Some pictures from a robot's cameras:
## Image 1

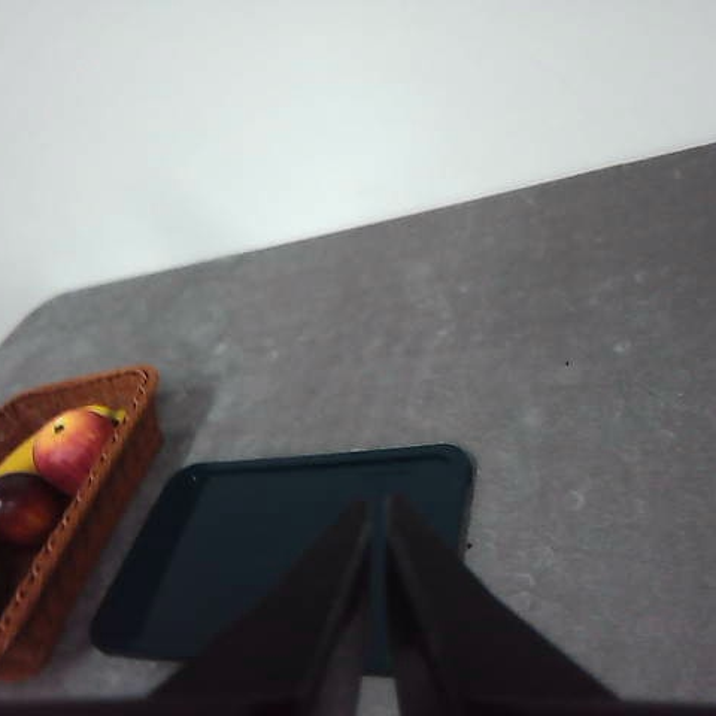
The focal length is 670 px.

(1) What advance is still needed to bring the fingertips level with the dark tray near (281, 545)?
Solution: 29.5 cm
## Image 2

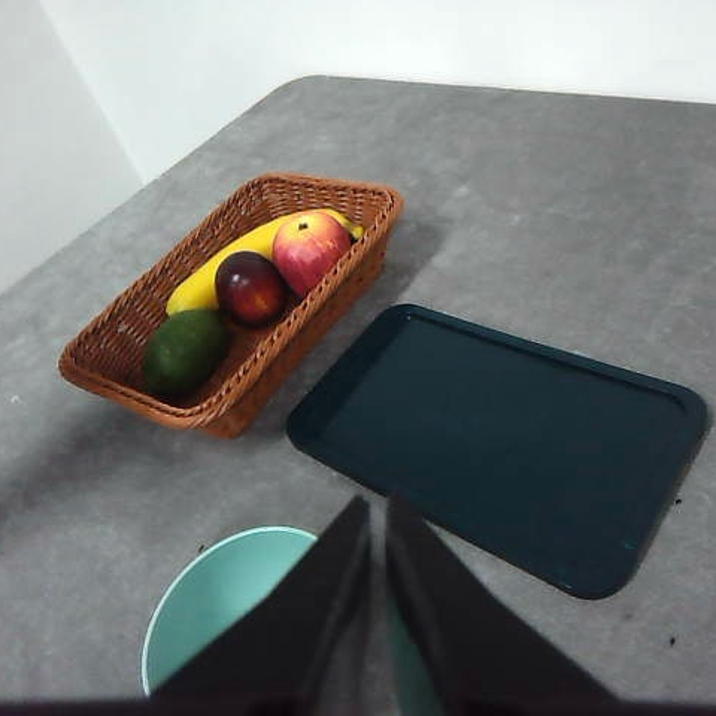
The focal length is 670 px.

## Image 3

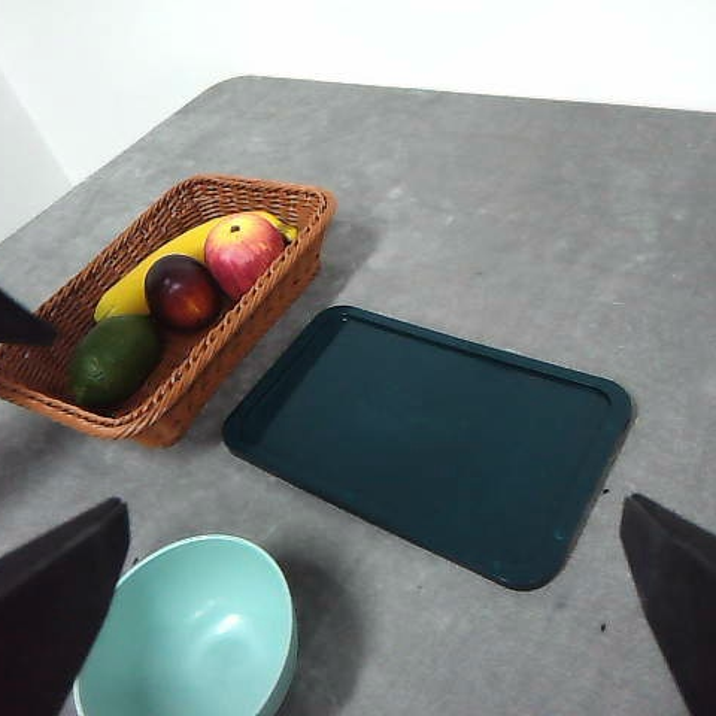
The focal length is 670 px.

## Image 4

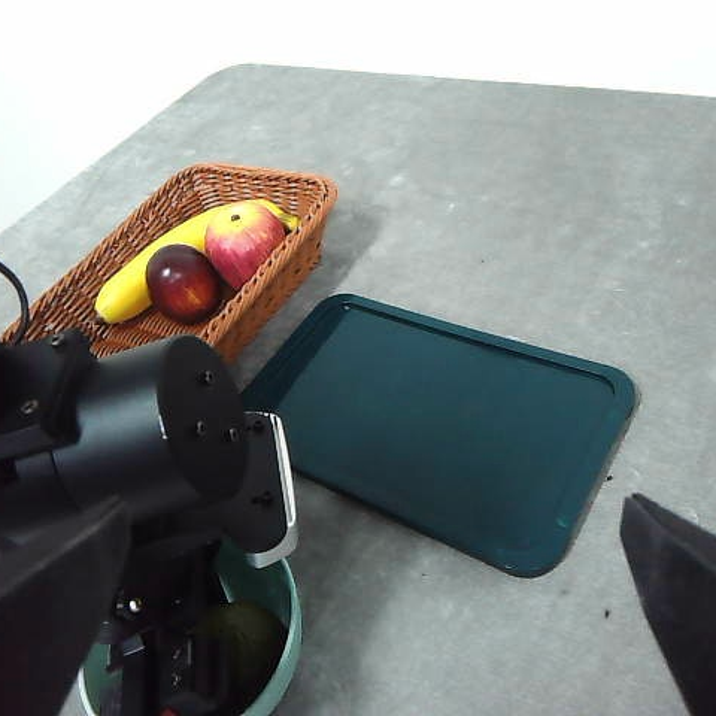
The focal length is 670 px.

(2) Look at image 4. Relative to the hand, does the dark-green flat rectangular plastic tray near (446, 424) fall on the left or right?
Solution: Right
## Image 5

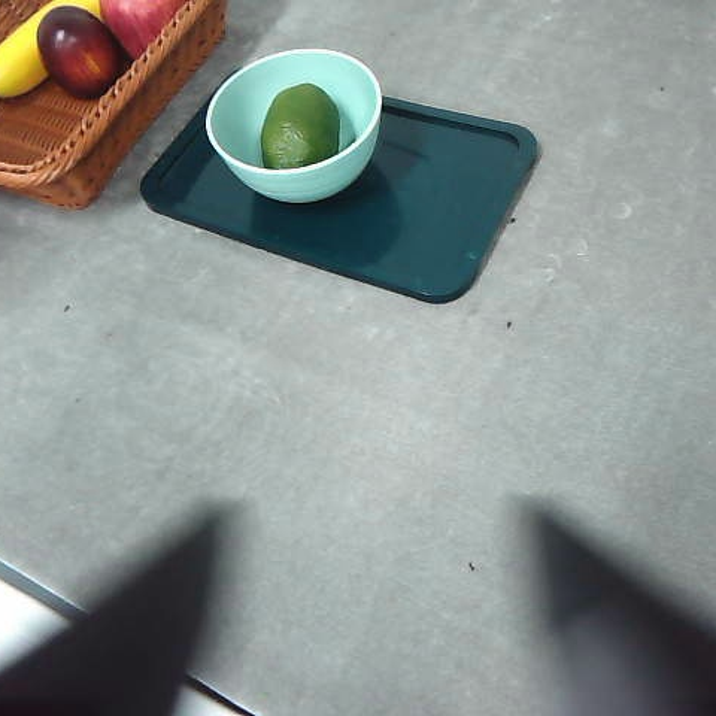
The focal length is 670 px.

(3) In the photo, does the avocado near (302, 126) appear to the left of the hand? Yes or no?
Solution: Yes
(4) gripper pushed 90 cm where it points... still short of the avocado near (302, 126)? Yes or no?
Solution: No
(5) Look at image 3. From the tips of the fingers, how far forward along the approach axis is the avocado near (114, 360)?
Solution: 37.9 cm
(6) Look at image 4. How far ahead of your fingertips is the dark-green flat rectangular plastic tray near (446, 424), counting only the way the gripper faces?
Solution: 31.3 cm
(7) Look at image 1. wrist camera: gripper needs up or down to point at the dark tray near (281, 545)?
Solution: Down
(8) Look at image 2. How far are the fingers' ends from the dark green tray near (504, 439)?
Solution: 35.2 cm
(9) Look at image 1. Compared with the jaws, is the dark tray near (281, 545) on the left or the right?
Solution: Left
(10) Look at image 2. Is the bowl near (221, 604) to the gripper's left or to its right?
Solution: Left
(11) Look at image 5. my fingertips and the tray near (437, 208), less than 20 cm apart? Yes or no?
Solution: No
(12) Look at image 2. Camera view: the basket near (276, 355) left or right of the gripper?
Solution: Left
